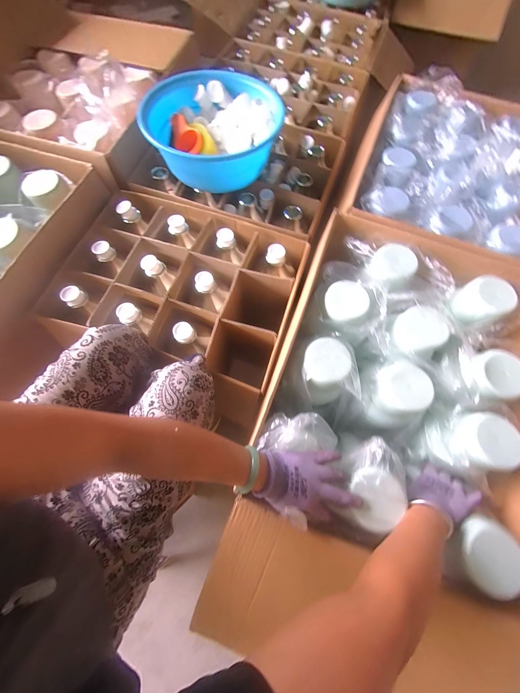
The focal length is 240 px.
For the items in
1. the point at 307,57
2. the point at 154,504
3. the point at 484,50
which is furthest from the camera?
the point at 484,50

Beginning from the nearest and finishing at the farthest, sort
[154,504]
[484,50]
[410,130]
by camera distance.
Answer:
[154,504] < [410,130] < [484,50]

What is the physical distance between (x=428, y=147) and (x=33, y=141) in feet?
3.625

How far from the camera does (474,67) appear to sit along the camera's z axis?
1.046 m

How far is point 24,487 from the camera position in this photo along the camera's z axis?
0.691 feet

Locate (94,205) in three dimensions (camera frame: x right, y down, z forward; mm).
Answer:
(-467, -399, 669)

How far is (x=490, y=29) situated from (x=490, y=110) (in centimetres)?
66.3

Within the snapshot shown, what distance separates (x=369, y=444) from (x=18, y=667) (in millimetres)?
444

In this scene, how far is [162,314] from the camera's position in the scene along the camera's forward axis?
56.9 cm

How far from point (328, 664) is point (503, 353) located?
23.09 inches

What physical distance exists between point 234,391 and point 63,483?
466 millimetres

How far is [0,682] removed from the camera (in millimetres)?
133

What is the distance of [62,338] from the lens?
55.8 cm

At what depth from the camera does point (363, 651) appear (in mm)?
208

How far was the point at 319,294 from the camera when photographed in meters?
0.599

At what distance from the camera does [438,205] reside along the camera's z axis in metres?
0.646

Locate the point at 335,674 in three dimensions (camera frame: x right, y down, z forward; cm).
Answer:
(6.1, 26.4, 19.1)

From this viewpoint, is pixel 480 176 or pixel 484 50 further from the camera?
pixel 484 50

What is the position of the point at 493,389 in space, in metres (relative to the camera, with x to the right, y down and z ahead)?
(0.468, 0.086, 0.476)

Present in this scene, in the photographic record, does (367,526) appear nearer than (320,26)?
Yes

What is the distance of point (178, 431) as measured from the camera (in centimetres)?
31.0

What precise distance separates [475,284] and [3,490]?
838 mm

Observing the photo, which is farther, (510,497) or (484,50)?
(484,50)
